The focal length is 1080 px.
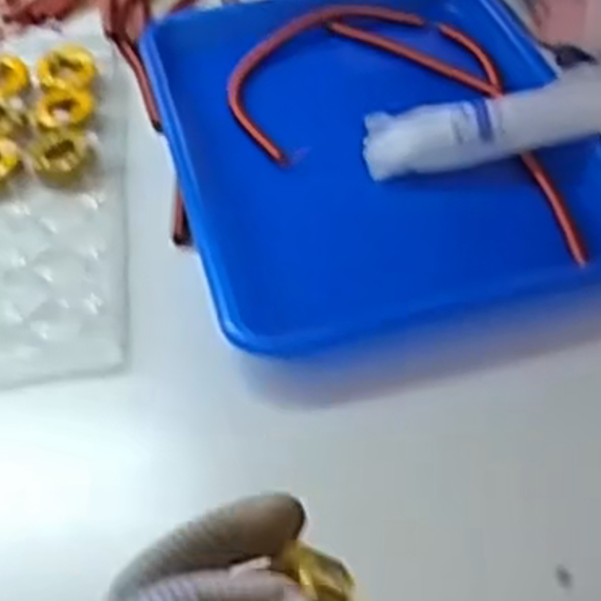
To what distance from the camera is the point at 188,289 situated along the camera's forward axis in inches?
23.54

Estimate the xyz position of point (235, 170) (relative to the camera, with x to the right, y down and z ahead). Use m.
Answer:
(-0.040, -0.080, 0.661)

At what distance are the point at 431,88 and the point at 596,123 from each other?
0.119m

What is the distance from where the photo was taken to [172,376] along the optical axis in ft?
1.856

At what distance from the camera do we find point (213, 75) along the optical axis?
72.7cm

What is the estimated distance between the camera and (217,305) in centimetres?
57.7

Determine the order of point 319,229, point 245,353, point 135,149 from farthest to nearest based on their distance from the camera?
point 135,149
point 319,229
point 245,353

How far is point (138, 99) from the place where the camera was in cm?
72.5

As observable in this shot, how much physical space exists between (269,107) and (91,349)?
0.716ft

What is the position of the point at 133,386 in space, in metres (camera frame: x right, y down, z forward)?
(-0.088, 0.045, 0.566)

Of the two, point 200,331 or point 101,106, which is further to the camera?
point 101,106

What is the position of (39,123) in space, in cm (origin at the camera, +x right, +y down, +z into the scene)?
(-16.9, -11.4, 69.7)

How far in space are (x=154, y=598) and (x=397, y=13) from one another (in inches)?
21.18

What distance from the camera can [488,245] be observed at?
1.994 ft

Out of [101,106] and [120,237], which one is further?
[101,106]

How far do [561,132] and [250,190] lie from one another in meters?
0.187

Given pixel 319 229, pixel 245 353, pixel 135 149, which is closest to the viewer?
pixel 245 353

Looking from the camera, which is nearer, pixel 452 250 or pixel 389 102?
pixel 452 250

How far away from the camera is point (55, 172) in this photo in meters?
0.666

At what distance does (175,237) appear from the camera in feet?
2.063

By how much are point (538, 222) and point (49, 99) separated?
32.9cm

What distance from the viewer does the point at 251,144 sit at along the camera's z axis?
2.240 ft

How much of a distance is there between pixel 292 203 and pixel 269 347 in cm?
11.3
